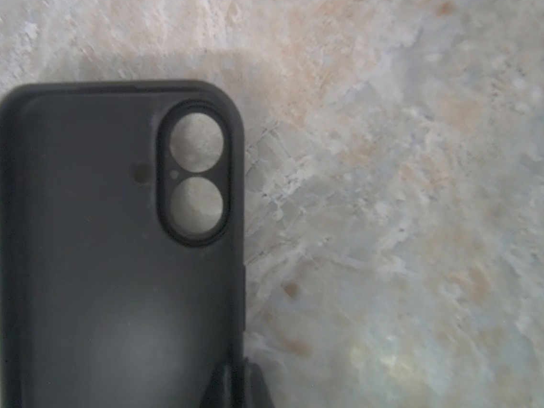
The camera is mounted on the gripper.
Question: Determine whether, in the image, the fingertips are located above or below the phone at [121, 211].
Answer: below

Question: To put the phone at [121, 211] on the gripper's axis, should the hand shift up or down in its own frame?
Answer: up

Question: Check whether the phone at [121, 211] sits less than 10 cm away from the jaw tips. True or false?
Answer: true

